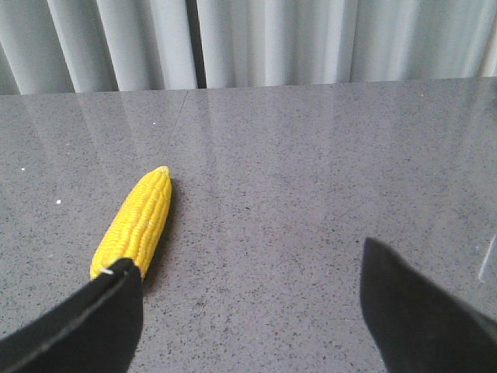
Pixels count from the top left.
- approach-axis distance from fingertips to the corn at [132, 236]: 20.6 centimetres
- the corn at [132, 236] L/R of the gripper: left
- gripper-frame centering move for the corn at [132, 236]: left by 10.7 centimetres; down by 10.0 centimetres
